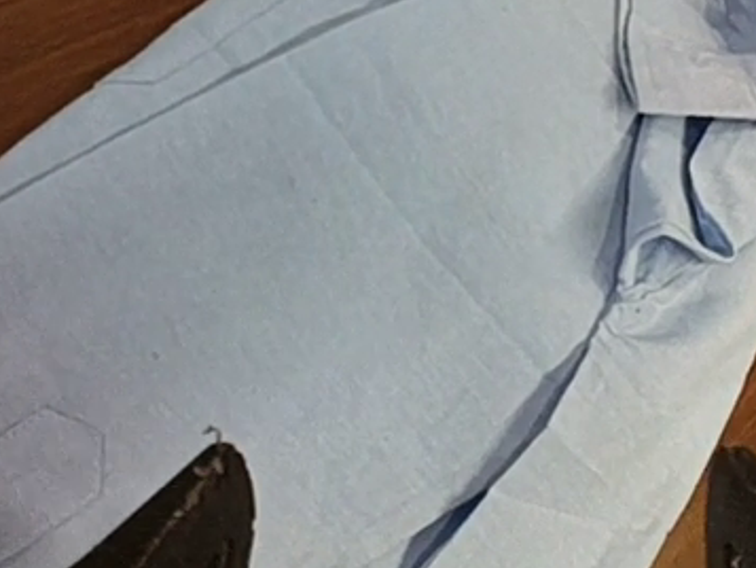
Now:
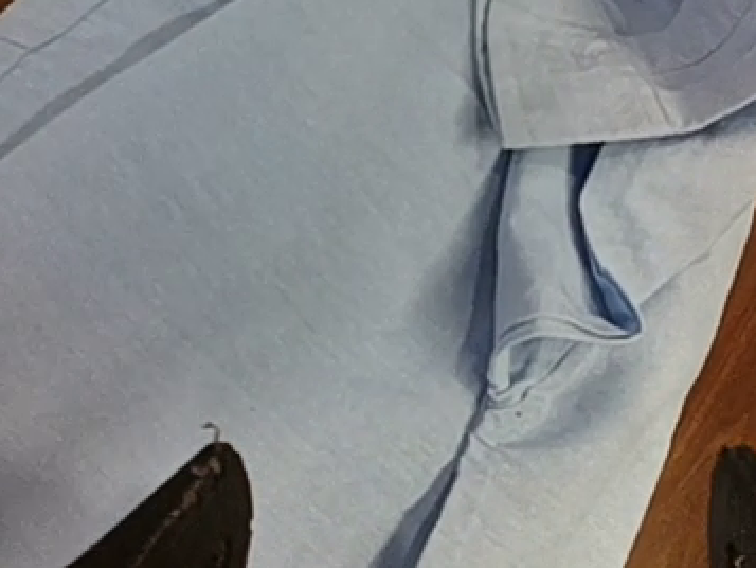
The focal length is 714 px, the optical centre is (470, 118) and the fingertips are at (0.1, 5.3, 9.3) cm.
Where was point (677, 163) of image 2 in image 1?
out of view
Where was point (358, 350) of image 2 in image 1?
[524, 243]
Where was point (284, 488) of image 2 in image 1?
[456, 339]
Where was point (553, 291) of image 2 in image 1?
[674, 209]
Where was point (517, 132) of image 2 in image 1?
[649, 102]
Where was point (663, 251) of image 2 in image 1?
[750, 214]
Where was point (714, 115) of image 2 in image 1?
out of view
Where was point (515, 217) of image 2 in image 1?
[645, 161]
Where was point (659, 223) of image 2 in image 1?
[748, 191]
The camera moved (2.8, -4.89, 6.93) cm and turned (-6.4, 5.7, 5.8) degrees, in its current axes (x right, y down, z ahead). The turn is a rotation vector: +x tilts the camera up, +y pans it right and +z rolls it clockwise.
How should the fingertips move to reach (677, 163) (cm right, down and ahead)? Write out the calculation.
Same point in image 1: out of view, so can't triangulate
Estimated depth ≈ 23.2 cm
Right of the camera ≈ 6.9 cm
Down from the camera ≈ 1.5 cm
From the fingertips = (right, down, depth) - fingertips = (6.9, 1.5, 23.2) - (0.1, 5.3, 9.3) = (6.8, -3.8, 13.9) cm
Between the fingers? no
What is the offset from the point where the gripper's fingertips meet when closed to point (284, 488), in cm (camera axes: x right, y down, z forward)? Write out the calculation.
Same point in image 1: (456, 339)
Lens distortion: too large to triangulate
Estimated depth ≈ 16.3 cm
Right of the camera ≈ -4.8 cm
Down from the camera ≈ 9.5 cm
From the fingertips = (right, down, depth) - fingertips = (-4.8, 9.5, 16.3) - (0.1, 5.3, 9.3) = (-4.9, 4.2, 7.0) cm
Between the fingers? no
